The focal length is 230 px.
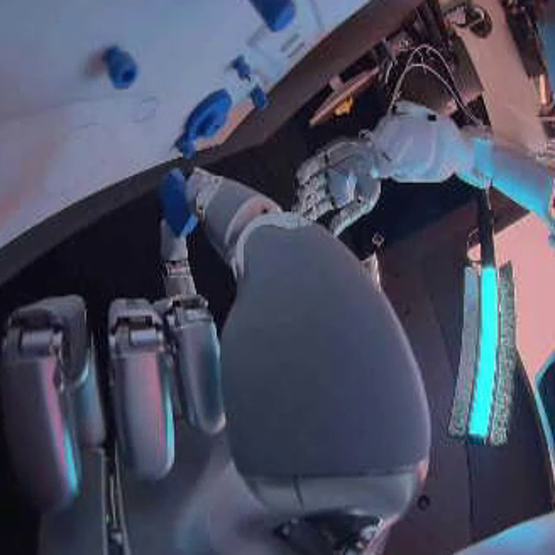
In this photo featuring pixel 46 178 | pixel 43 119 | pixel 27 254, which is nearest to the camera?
pixel 43 119

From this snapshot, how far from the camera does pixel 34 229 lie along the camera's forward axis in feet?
0.41

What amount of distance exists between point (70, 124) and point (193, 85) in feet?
0.37

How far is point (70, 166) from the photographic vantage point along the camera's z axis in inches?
4.34

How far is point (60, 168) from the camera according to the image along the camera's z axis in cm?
10.1

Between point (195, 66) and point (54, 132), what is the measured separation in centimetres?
11.2

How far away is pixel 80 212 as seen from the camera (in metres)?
0.18

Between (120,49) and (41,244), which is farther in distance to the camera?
(41,244)

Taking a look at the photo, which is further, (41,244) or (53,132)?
(41,244)

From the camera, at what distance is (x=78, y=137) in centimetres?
9.8

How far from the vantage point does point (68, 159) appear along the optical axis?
0.10 metres

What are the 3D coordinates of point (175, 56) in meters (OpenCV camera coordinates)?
(-0.062, -0.119, 0.113)

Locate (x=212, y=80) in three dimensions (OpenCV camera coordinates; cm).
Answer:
(-5.5, -15.2, 18.0)

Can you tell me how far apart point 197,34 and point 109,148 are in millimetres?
100

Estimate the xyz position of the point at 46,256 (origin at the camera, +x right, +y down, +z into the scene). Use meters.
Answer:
(-0.253, -0.020, 0.165)

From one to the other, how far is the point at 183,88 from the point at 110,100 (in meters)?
0.07

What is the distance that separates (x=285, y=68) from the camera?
283 mm

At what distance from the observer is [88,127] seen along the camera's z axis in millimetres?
100

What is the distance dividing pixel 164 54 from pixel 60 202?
0.13 metres

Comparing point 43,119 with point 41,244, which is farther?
point 41,244

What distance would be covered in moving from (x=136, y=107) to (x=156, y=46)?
5.0 cm

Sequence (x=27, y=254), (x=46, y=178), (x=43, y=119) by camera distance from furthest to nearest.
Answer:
(x=27, y=254) > (x=46, y=178) > (x=43, y=119)

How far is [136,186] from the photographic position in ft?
0.86
